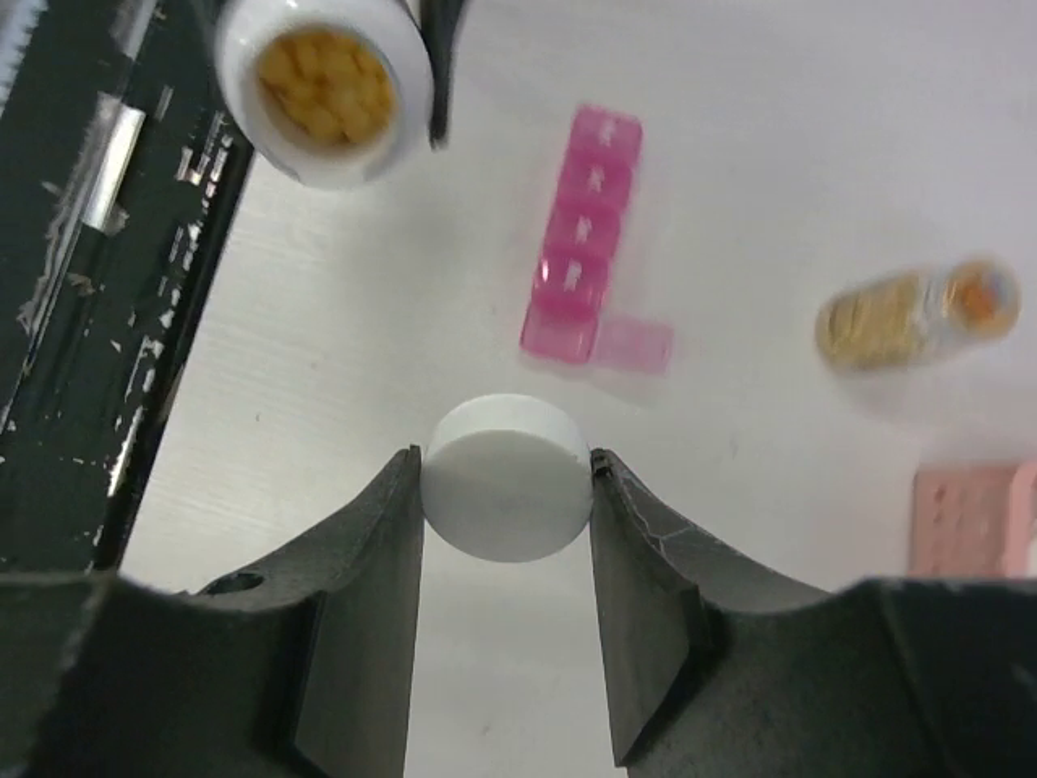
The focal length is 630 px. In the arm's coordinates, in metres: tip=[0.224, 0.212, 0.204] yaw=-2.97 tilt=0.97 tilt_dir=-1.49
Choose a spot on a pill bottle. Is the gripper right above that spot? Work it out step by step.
Pill bottle: at (916, 316)
Spot straight below the gripper: (510, 462)
Offset right in the image ≈ 0.213 m
Offset up in the image ≈ 0.064 m
Image right, in the arm's axes = (cos(yaw), sin(yaw)) = (cos(-2.97), sin(-2.97)) = (-0.985, -0.171)
Image up, in the arm's axes = (-sin(yaw), cos(yaw)) = (0.171, -0.985)
Move = offset right · image right + offset up · image up = 0.213 · (-0.985, -0.171) + 0.064 · (0.171, -0.985) = (-0.199, -0.099) m
Goal = tip + move = (0.224, 0.212) + (-0.199, -0.099) = (0.025, 0.113) m
Length of the move = √((-0.199)² + (-0.099)²) = 0.222 m
Lined up (within 0.02 m)? 0.222 ≥ 0.02, so no
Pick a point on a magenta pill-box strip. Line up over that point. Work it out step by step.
Magenta pill-box strip: at (567, 328)
Spot straight below the gripper: (510, 462)
Offset right in the image ≈ 0.052 m
Offset up in the image ≈ 0.065 m
Image right, in the arm's axes = (cos(yaw), sin(yaw)) = (cos(-2.97), sin(-2.97)) = (-0.985, -0.171)
Image up, in the arm's axes = (-sin(yaw), cos(yaw)) = (0.171, -0.985)
Move = offset right · image right + offset up · image up = 0.052 · (-0.985, -0.171) + 0.065 · (0.171, -0.985) = (-0.040, -0.073) m
Goal = tip + move = (0.224, 0.212) + (-0.040, -0.073) = (0.184, 0.139) m
Length of the move = √((-0.040)² + (-0.073)²) = 0.083 m
Lined up to begin with (within 0.02 m)? 0.083 ≥ 0.02, so no
